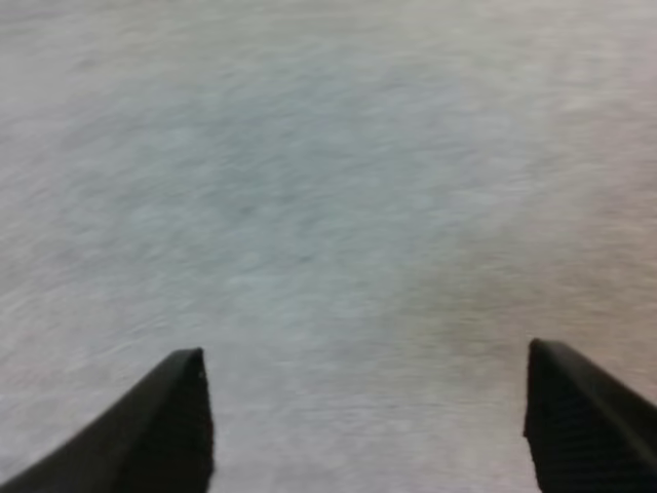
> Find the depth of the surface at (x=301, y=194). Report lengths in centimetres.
Roughly 32.7 centimetres.
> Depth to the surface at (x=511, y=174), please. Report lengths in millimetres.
Close to 314 millimetres.
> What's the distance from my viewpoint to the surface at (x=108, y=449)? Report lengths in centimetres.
8.0 centimetres or so.
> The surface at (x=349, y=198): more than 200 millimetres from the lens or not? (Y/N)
Y
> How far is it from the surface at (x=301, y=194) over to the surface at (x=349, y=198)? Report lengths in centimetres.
They're about 2.6 centimetres apart.
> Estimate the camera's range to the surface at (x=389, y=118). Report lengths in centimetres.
Maybe 32.8 centimetres.
